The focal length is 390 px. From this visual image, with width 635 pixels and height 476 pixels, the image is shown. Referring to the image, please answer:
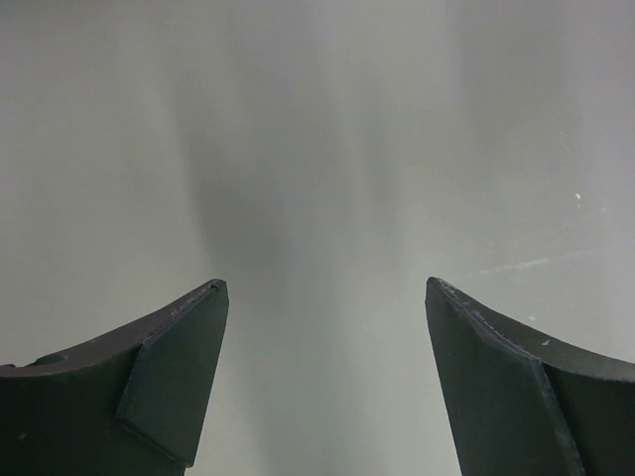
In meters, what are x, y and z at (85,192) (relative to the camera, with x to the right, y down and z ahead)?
(-0.168, -0.033, 0.273)

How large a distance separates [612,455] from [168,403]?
0.090 m

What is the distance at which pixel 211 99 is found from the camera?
0.263 meters

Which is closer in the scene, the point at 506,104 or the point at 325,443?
the point at 506,104

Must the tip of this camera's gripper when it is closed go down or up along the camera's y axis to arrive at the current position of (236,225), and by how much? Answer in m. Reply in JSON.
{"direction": "up", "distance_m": 0.028}

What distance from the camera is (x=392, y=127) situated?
26.5 cm

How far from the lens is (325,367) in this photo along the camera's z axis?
0.291 m

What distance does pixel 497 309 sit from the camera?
284mm

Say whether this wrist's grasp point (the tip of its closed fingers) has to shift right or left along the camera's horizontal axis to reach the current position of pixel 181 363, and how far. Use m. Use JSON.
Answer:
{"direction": "left", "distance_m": 0.039}

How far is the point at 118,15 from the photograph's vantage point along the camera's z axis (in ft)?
0.840

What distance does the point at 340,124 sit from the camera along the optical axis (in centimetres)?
26.5

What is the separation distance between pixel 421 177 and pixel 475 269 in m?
0.078

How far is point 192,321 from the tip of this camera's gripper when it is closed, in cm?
5.4

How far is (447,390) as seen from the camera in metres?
0.122

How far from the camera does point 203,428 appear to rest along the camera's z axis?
298 mm

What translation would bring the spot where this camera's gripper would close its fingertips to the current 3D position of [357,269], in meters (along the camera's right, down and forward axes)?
(0.024, 0.003, 0.131)

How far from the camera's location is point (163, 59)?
0.260m

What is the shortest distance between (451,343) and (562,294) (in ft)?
0.704

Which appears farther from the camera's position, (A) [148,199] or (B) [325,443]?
(B) [325,443]

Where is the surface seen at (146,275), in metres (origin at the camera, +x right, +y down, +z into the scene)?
(-0.128, 0.027, 0.281)

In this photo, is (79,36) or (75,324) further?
(75,324)

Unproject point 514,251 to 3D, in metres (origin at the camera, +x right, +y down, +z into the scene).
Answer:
(0.138, 0.009, 0.277)

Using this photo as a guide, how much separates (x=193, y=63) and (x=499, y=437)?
0.886 feet

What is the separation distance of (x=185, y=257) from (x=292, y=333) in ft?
0.314
